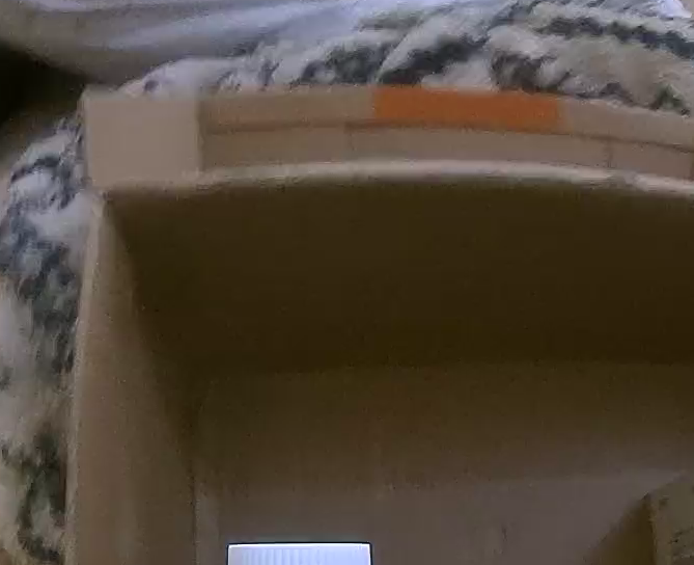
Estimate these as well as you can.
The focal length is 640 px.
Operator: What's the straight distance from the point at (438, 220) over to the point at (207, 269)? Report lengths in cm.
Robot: About 6.1 cm.
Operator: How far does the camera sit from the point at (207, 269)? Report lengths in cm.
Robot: About 16.7 cm.
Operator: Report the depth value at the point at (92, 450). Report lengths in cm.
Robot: About 11.5 cm.
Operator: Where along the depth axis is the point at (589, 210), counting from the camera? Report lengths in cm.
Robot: About 15.5 cm.
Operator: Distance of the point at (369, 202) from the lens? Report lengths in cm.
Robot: About 15.1 cm.
